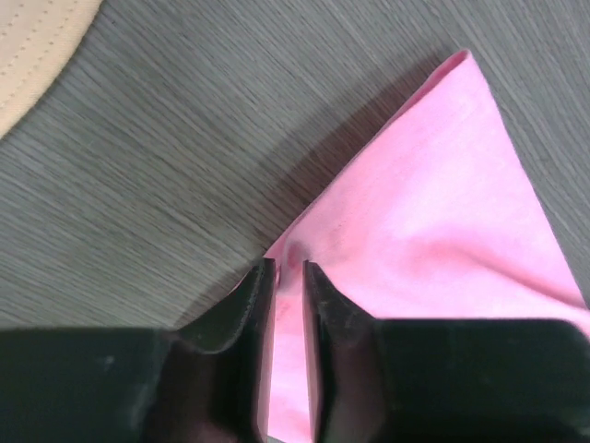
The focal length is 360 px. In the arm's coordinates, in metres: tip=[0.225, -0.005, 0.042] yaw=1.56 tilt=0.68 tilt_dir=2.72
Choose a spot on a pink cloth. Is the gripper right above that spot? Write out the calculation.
Pink cloth: pixel (430, 228)
Spot straight below the gripper: (273, 250)
Gap right in the image ~ 0.078 m
Gap up in the image ~ 0.008 m
Image right, in the arm's axes = (cos(yaw), sin(yaw)) = (cos(1.56), sin(1.56)) = (0.011, 1.000)
Image up, in the arm's axes = (-sin(yaw), cos(yaw)) = (-1.000, 0.011)
Move = gap right * image right + gap up * image up = 0.078 * (0.011, 1.000) + 0.008 * (-1.000, 0.011) = (-0.007, 0.078) m
Goal = tip + move = (0.225, -0.005) + (-0.007, 0.078) = (0.218, 0.073) m
Distance to move = sqrt((-0.007)**2 + 0.078**2) = 0.078 m
Lined up (within 0.02 m)? 0.078 >= 0.02, so no
